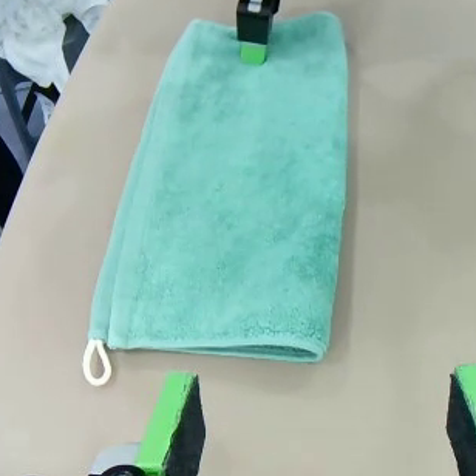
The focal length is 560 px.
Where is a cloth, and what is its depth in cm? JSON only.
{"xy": [221, 265], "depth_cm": 40.8}
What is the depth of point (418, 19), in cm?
55.3
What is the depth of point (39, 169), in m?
0.457
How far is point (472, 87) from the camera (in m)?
0.504
